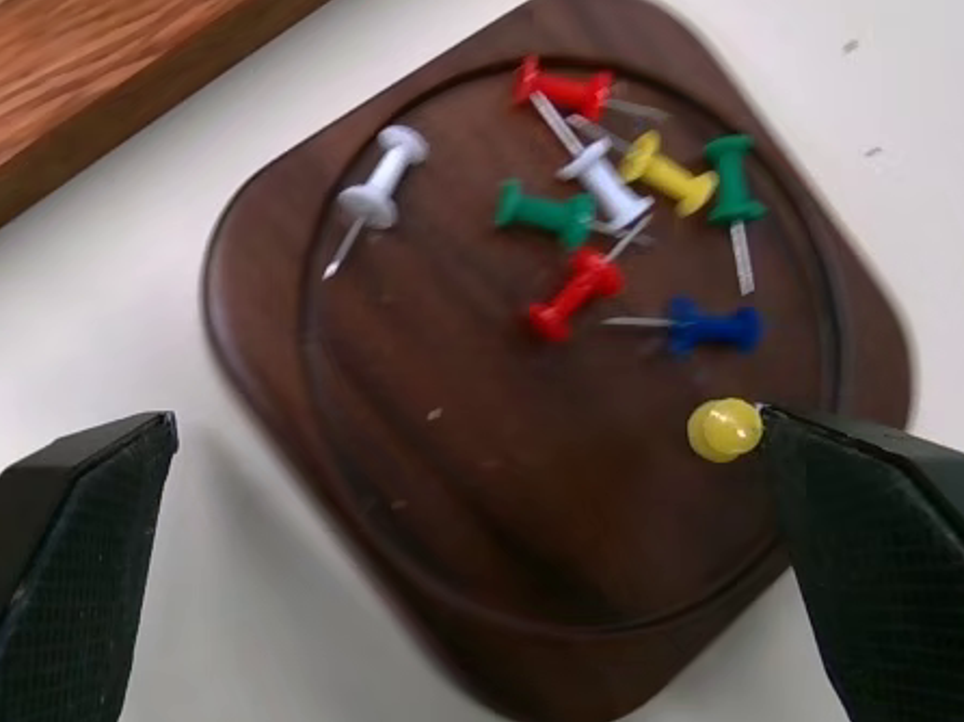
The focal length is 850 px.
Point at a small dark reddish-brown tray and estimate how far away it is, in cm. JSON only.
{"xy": [346, 468], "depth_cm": 11.4}
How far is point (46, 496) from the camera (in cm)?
7.3
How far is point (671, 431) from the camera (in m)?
0.12
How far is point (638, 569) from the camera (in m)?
0.12
